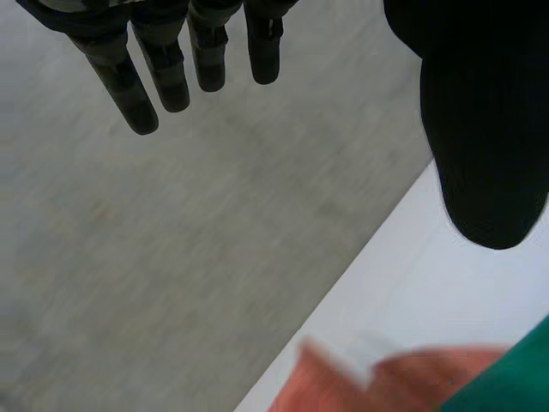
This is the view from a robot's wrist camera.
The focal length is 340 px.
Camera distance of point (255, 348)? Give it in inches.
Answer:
Around 24.4 in.
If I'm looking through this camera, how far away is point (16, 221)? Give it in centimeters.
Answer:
It's about 53.4 cm away.
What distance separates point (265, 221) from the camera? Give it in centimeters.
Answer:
63.4 cm from the camera.
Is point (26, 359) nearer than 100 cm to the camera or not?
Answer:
yes
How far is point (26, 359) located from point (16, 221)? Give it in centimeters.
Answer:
Roughly 21.9 cm.
